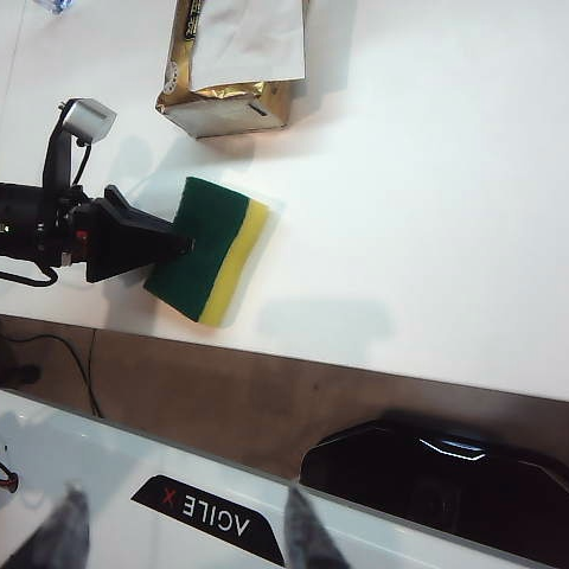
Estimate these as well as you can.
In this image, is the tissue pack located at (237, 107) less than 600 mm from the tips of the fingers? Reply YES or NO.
YES
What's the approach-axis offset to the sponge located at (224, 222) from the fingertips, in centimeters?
Approx. 31.1 cm
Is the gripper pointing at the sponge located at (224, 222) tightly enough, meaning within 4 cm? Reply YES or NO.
NO
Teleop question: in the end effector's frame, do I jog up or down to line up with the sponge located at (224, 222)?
Down
